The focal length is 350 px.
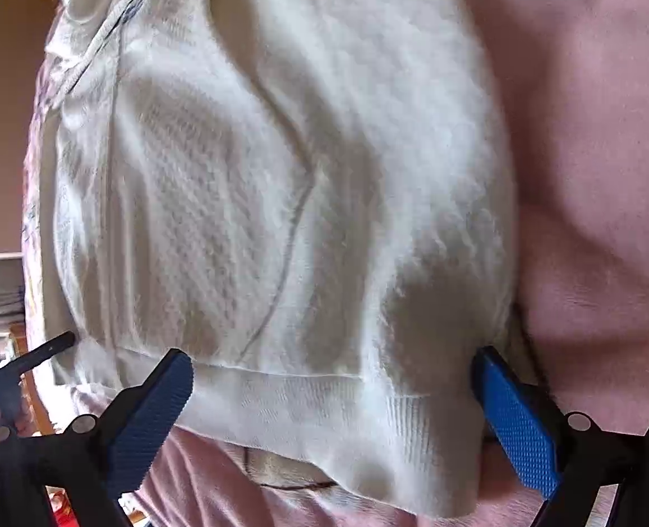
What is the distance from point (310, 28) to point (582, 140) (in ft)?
0.419

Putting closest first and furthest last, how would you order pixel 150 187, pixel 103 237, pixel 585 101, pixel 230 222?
pixel 585 101 → pixel 230 222 → pixel 150 187 → pixel 103 237

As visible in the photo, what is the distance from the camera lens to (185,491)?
0.683 feet

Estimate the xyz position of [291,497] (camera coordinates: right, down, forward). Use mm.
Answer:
(-18, 126, 155)

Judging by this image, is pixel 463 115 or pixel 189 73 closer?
pixel 463 115

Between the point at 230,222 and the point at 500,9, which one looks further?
the point at 230,222

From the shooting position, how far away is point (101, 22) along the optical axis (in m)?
0.273

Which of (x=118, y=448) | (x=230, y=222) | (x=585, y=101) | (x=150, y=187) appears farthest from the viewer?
(x=150, y=187)

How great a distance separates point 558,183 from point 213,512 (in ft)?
0.886

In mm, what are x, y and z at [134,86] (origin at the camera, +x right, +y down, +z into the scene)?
(-166, -151, 239)

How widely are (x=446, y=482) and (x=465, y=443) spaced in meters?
0.016

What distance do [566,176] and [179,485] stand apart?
1.005ft

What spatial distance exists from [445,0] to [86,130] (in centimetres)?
38.6

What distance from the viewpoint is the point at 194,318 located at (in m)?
0.190

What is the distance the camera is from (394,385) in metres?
0.106

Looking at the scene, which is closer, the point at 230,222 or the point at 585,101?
the point at 585,101

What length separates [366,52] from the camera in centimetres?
12.3

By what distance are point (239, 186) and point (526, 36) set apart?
0.149 m

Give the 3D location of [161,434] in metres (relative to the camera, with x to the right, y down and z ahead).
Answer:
(-0.048, 0.050, 0.084)

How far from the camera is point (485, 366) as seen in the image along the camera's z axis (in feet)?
0.319

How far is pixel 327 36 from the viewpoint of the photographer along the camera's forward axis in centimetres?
13.3

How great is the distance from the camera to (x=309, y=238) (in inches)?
5.75

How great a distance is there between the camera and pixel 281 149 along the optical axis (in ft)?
0.507
